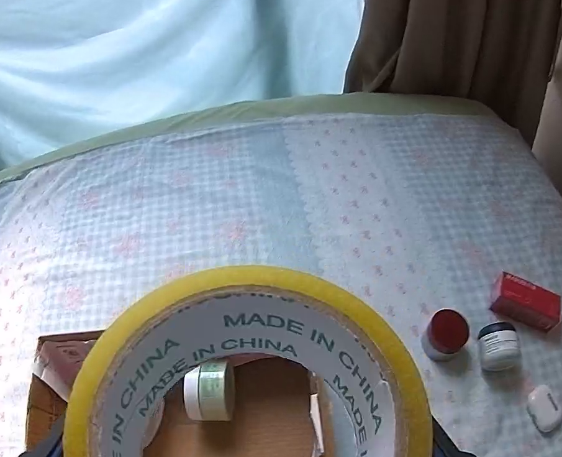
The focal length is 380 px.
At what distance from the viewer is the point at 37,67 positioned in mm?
799

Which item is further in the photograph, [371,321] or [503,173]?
[503,173]

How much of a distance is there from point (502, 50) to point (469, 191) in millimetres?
455

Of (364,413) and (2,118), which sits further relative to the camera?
(2,118)

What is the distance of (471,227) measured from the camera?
544mm

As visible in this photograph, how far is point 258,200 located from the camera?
59.9 centimetres

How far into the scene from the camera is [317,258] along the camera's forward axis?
20.51 inches

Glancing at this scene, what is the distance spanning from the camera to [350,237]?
0.542m

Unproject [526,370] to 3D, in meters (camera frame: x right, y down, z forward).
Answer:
(0.326, 0.163, 0.396)

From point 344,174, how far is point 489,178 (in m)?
0.269

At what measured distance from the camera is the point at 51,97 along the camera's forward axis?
87.8 centimetres

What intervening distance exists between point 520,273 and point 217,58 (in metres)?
0.826

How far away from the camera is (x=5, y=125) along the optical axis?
89.3 centimetres

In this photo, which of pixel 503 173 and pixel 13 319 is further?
pixel 503 173

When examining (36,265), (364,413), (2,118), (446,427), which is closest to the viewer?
(364,413)

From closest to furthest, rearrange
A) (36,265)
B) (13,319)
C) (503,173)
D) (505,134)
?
(13,319) → (36,265) → (503,173) → (505,134)

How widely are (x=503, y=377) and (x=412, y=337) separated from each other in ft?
0.448

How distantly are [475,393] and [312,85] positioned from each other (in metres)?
0.868

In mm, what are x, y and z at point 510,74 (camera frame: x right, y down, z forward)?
(560, -406, 757)

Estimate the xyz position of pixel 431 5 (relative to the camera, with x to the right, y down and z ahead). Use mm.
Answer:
(304, -461, 626)

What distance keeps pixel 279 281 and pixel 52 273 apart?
0.573 m

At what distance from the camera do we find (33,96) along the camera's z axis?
85.9cm

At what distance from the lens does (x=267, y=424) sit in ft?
1.252
